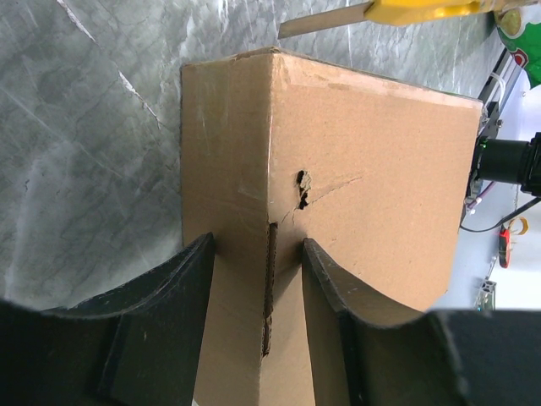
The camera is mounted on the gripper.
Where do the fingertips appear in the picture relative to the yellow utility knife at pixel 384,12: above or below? In the picture, the fingertips are below the yellow utility knife at pixel 384,12.
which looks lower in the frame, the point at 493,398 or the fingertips The point at 493,398 is lower in the frame.
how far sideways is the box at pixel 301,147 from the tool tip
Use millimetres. 18 mm to the right or so.
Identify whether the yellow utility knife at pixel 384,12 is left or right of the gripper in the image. For the yellow utility knife at pixel 384,12, it's right.
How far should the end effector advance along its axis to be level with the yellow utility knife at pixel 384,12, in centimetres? Around 0.7 cm forward.
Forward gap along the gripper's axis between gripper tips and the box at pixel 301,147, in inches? Around 0.8 in to go.
